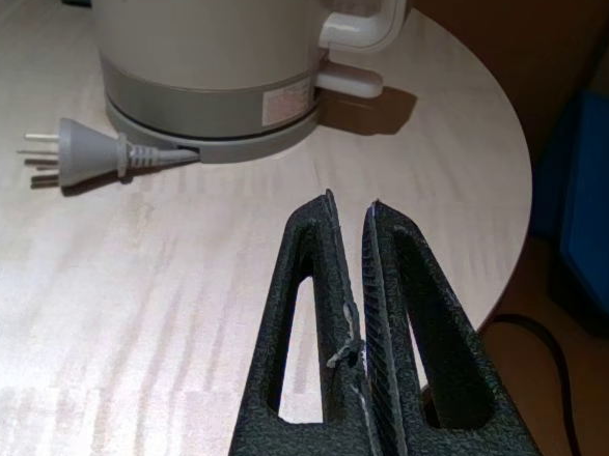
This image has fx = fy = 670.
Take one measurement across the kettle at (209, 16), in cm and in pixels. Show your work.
True span: about 16.8 cm
Edge pixels: (94, 16), (405, 16)
Span in pixels = 405 - 94 = 311 px
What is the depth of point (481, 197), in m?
0.382
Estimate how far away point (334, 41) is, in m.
0.368
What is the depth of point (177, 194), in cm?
36.9
